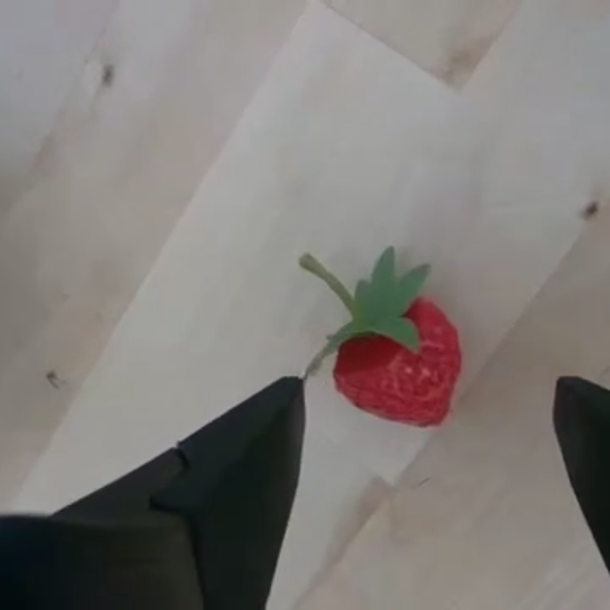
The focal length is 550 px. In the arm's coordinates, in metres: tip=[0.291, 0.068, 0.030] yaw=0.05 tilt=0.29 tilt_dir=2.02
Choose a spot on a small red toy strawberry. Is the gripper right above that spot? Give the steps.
Small red toy strawberry: pixel (397, 344)
Where the gripper would land: (437, 381)
Gap right in the image ≈ -0.010 m
Gap up in the image ≈ 0.009 m
Image right, in the arm's axes = (cos(yaw), sin(yaw)) = (cos(0.05), sin(0.05)) = (0.999, 0.050)
Image up, in the arm's axes = (-sin(yaw), cos(yaw)) = (-0.050, 0.999)
Move = gap right × image right + gap up × image up = -0.010 × (0.999, 0.050) + 0.009 × (-0.050, 0.999) = (-0.010, 0.008) m
Goal = tip + move = (0.291, 0.068) + (-0.010, 0.008) = (0.281, 0.076) m
Distance to move = √((-0.010)² + 0.008²) = 0.013 m
Lined up (within 0.02 m)? 0.013 < 0.02, so yes
